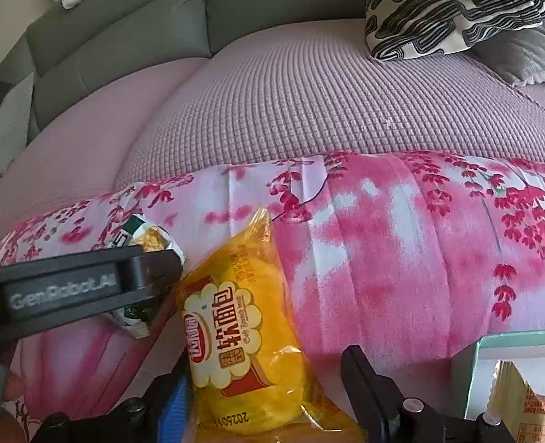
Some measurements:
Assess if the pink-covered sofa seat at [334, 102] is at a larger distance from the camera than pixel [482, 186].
Yes

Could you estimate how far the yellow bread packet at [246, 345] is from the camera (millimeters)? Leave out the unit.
92

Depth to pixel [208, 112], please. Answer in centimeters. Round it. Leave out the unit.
30

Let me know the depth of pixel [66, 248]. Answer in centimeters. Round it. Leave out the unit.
22

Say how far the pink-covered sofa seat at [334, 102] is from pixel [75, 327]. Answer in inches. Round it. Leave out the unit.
11

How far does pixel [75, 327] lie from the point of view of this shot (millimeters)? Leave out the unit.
157

